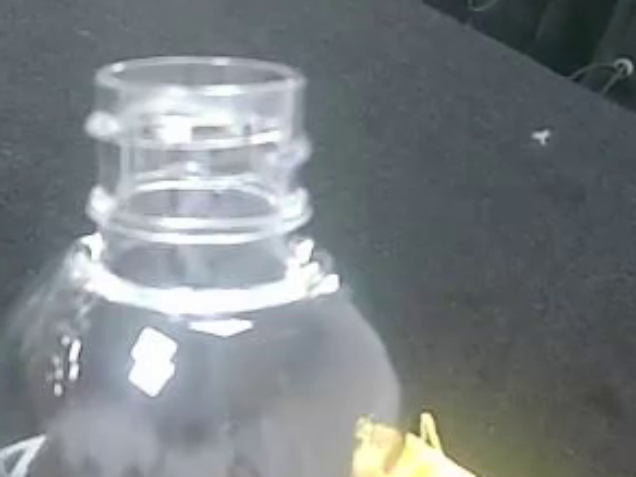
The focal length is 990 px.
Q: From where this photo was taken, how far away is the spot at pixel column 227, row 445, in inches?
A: Approximately 3.4 in
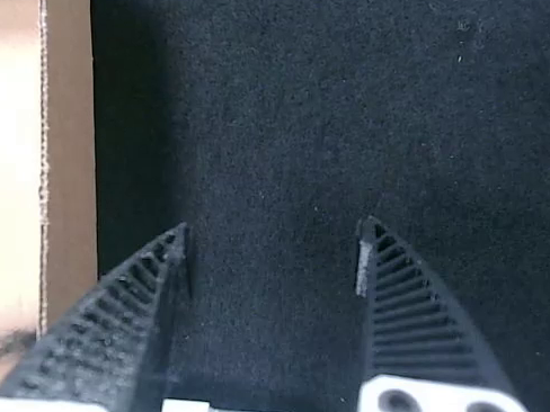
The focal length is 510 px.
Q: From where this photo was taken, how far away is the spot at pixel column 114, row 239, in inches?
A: Approximately 7.0 in
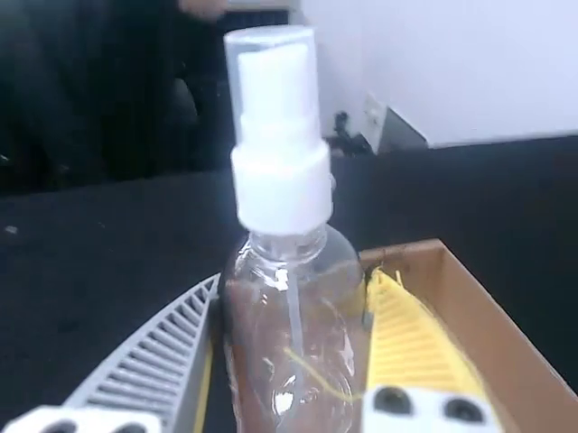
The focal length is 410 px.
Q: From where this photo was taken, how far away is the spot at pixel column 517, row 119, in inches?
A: Approximately 36.9 in
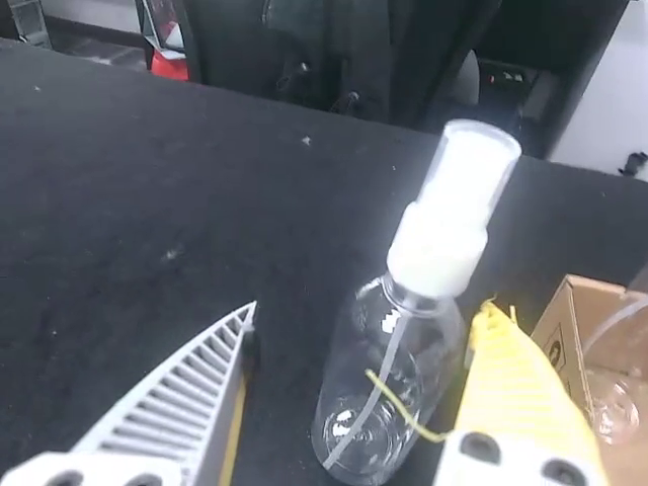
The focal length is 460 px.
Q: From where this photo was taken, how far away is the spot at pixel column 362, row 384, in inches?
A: Approximately 5.8 in
